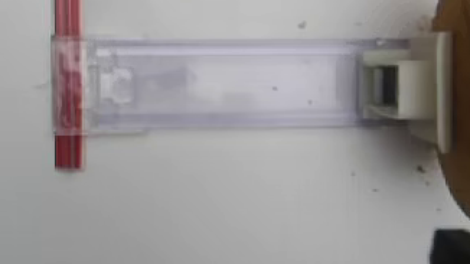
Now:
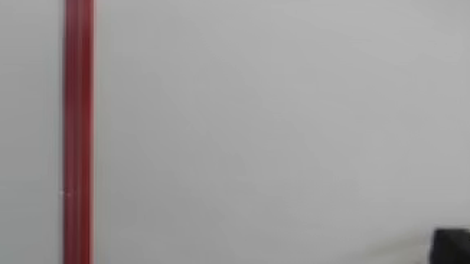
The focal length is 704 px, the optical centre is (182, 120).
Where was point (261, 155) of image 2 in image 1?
out of view
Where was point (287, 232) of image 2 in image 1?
out of view
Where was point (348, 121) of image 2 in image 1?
out of view
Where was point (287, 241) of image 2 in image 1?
out of view
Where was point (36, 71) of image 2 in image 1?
out of view
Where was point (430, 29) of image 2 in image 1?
out of view
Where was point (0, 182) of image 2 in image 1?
out of view
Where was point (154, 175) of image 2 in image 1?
out of view
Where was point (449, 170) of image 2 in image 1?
out of view
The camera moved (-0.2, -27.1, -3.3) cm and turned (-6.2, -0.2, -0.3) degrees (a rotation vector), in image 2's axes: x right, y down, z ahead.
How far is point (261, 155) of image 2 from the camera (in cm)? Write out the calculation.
Match in image 1: out of view, so can't triangulate
Estimated depth ~ 26.5 cm
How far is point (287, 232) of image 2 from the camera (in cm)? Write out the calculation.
Match in image 1: out of view, so can't triangulate
Estimated depth ~ 27.2 cm
